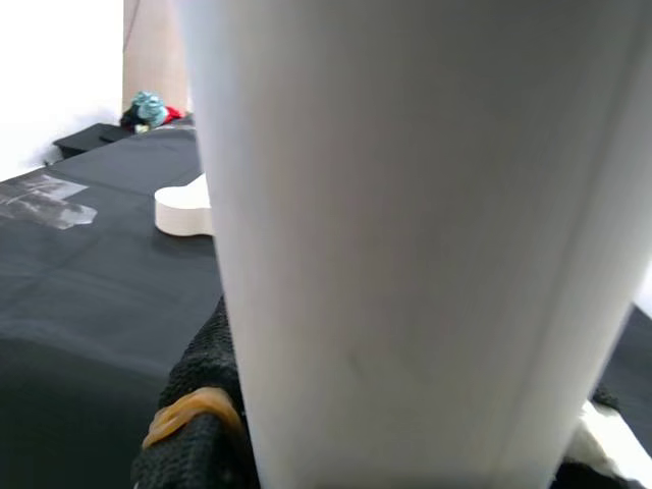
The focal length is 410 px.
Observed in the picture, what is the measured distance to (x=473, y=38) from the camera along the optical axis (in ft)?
0.13

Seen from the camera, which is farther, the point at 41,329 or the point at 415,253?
the point at 41,329

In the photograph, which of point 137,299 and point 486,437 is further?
point 137,299

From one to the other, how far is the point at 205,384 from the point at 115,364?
242 mm

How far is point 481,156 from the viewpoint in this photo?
43mm

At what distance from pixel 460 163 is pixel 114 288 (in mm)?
329

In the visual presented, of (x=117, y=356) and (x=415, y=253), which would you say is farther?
(x=117, y=356)

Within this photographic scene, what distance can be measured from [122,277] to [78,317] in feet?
0.17

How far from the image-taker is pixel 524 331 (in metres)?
0.05

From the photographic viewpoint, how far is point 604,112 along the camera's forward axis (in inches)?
1.63

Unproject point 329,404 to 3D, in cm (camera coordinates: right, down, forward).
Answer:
(0.0, 2.5, 6.0)

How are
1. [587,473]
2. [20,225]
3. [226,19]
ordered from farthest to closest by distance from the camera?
[20,225] → [587,473] → [226,19]

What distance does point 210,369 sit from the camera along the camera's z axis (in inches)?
2.61

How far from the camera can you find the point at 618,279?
52 millimetres

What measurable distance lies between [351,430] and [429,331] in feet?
0.07

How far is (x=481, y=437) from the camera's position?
0.201 feet

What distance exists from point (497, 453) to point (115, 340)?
0.893 ft

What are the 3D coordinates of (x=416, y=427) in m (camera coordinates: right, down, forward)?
(0.013, 0.028, 0.061)

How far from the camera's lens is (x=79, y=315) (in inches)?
11.21

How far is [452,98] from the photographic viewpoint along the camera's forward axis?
41 mm

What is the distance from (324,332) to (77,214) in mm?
434

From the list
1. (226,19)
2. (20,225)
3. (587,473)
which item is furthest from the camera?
(20,225)

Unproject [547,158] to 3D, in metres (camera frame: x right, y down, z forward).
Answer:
(0.023, -0.008, 0.043)
